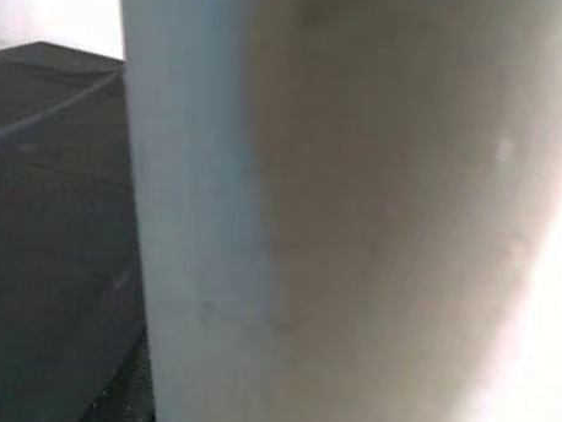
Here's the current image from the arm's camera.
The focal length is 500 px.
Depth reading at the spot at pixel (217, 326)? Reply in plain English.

It's about 6.0 centimetres away.

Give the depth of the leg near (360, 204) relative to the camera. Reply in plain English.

5.1 centimetres.

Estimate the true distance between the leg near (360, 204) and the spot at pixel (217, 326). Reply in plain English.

About 2.3 centimetres apart.

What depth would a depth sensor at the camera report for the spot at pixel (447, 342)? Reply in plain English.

Maybe 5.7 centimetres.

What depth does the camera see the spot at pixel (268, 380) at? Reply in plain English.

Roughly 6.1 centimetres.

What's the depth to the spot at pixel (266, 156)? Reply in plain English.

About 5.1 centimetres.

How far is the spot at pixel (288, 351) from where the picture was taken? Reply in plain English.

Depth: 5.9 centimetres.

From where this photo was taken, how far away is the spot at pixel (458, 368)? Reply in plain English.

About 5.9 centimetres from the camera.

